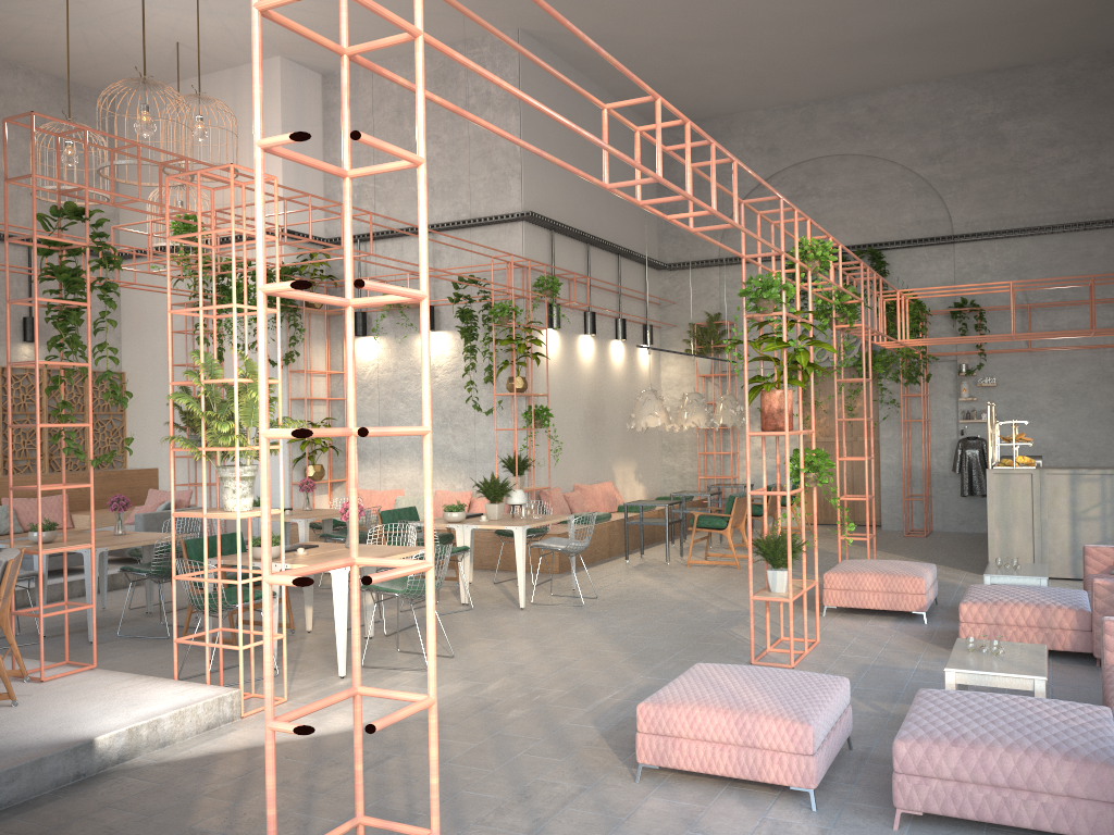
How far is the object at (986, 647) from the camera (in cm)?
572.3
